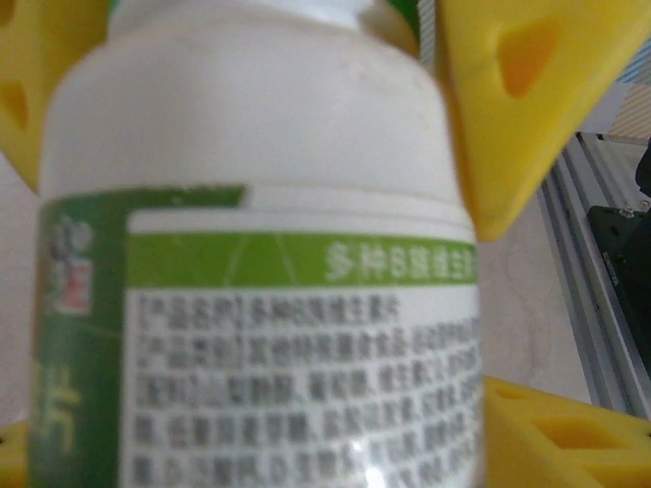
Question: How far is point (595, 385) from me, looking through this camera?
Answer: 28.2 centimeters from the camera.

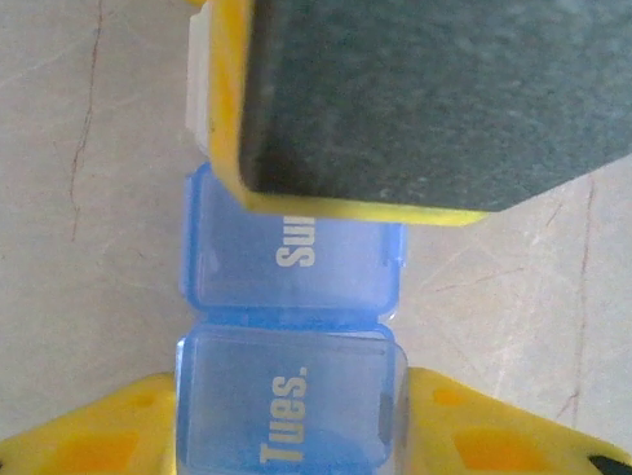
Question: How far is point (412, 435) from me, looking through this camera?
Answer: 7.0 centimeters from the camera.

